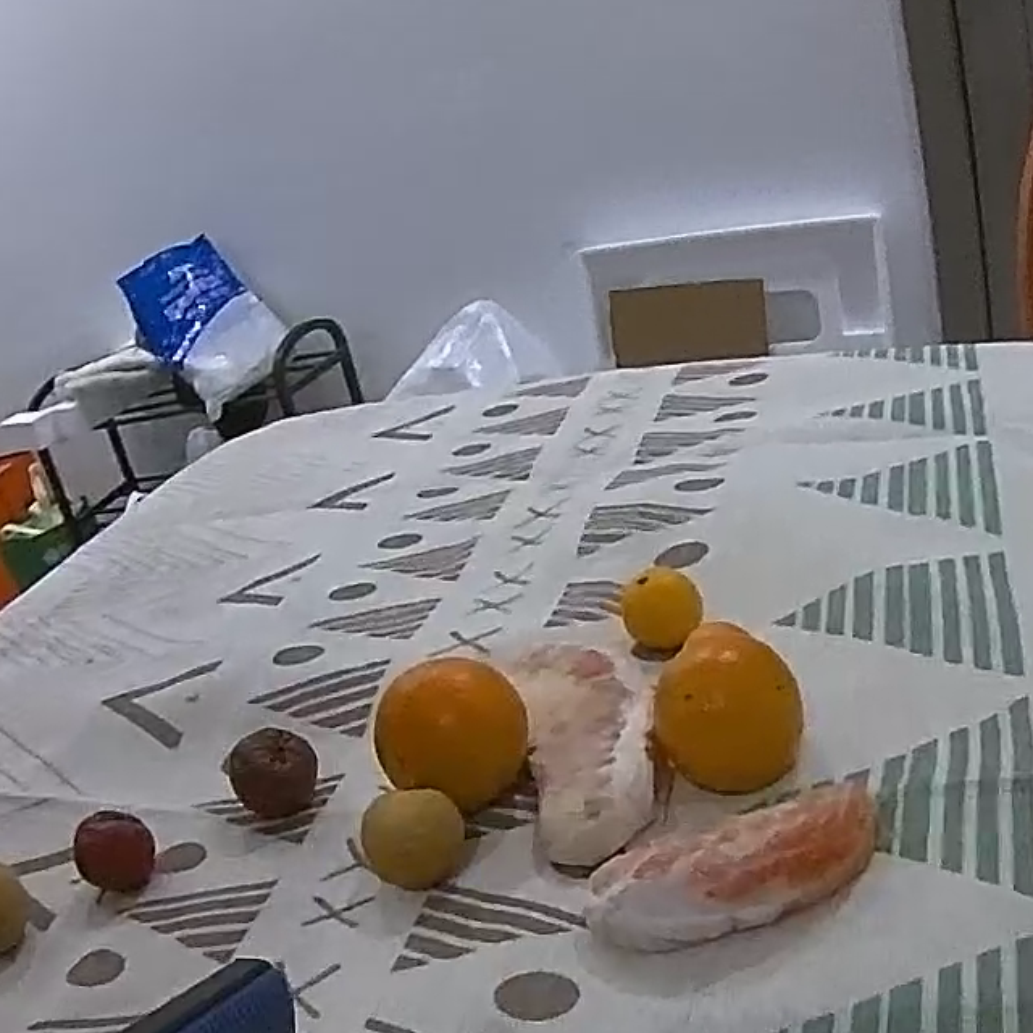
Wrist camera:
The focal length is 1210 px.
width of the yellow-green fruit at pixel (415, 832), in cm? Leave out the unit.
2.7
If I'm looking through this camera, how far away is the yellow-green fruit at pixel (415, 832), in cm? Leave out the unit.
29.0
